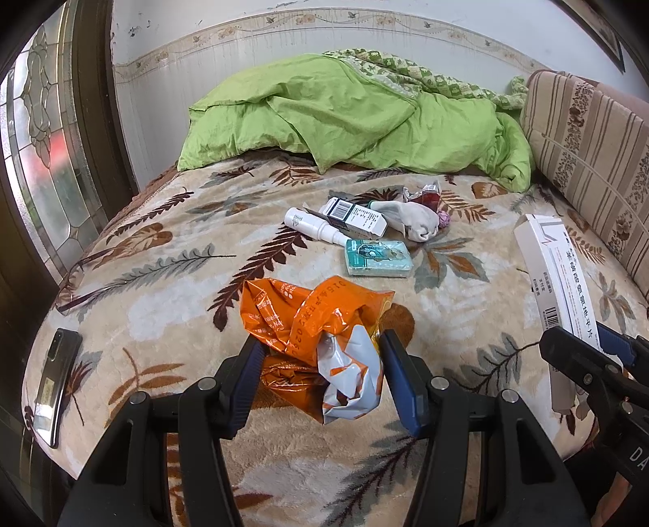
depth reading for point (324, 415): 8.5 centimetres
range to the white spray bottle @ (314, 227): 33.5 centimetres
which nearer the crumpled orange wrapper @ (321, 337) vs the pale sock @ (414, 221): the crumpled orange wrapper
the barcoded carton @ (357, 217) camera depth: 33.2 centimetres
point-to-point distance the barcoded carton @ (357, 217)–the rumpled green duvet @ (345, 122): 32.9 centimetres
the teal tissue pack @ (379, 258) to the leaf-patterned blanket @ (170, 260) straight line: 28.9 centimetres
